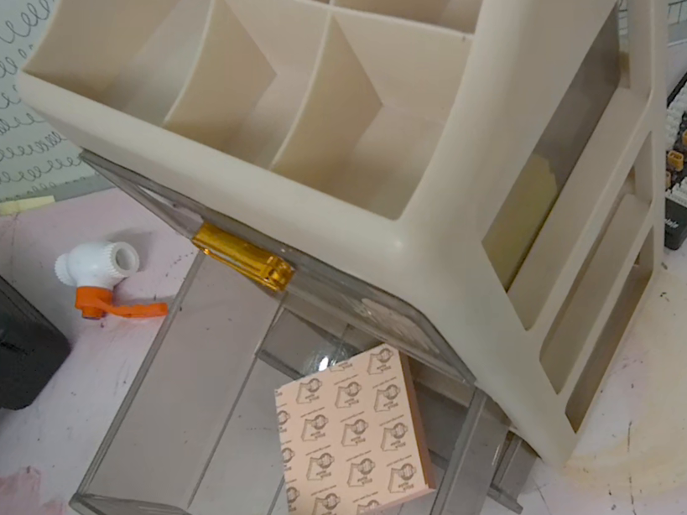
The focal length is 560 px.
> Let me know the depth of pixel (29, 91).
About 0.247 meters from the camera.
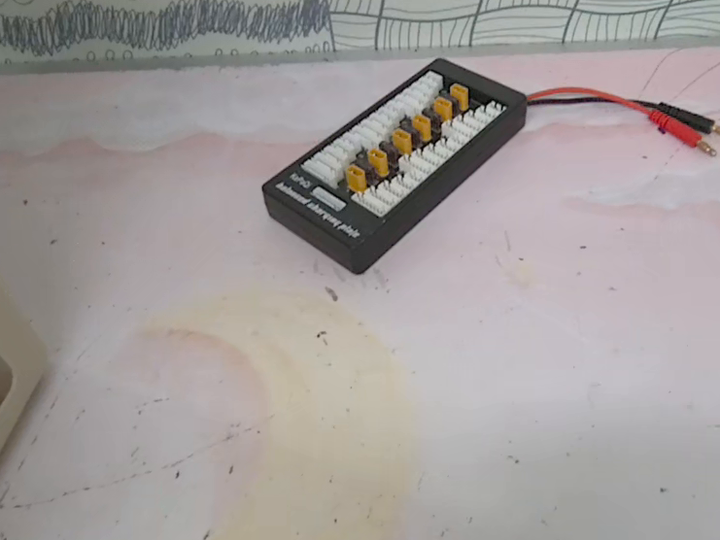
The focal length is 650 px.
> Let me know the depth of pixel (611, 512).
About 0.227 meters from the camera.
